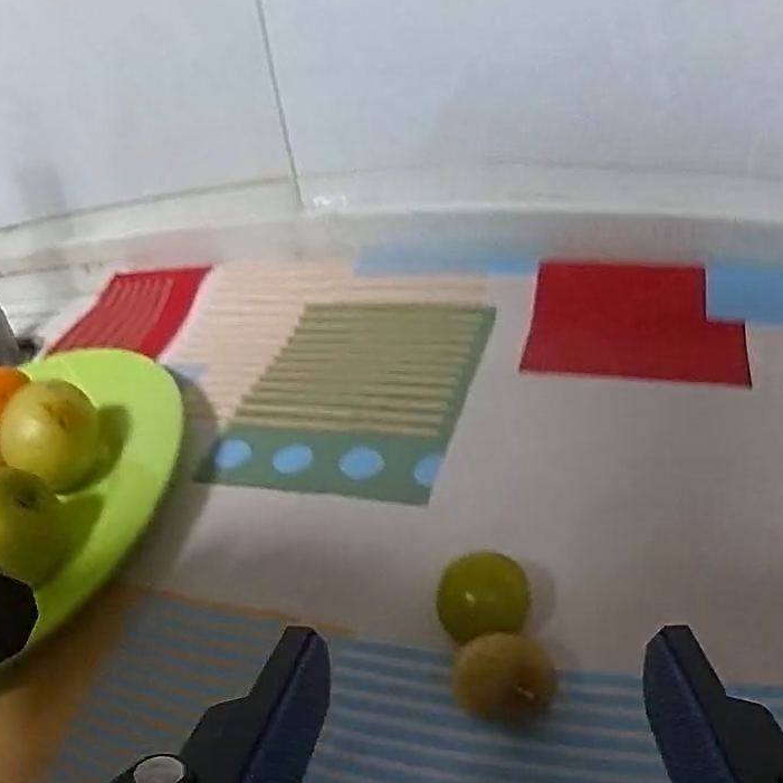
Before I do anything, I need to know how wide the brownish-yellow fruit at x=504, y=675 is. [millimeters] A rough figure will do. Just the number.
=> 28
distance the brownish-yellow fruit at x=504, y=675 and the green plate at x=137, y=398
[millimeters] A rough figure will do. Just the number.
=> 226
